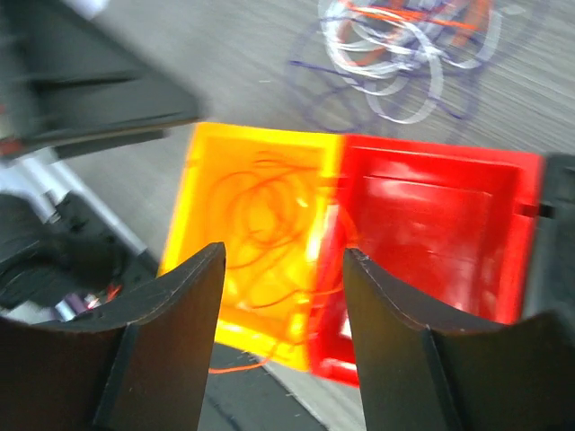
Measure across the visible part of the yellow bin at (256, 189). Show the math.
Actual span ~ 17.8 cm
Edge pixels: (230, 345), (263, 129)
Span in pixels = sqrt((263 - 230)**2 + (345 - 129)**2) = 219 px
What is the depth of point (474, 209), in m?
0.280
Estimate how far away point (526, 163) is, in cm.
20.6
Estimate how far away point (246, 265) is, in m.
0.335
